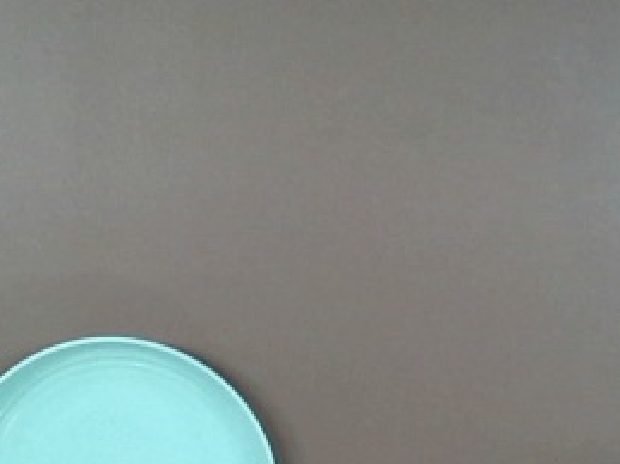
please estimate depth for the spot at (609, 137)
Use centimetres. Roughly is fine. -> 56 cm
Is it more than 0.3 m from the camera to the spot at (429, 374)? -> yes
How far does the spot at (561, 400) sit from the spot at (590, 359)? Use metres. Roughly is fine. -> 0.03 m
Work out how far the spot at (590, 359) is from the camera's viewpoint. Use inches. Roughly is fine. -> 22 in
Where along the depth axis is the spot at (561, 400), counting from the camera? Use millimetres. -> 563 mm
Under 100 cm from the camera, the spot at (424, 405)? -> yes
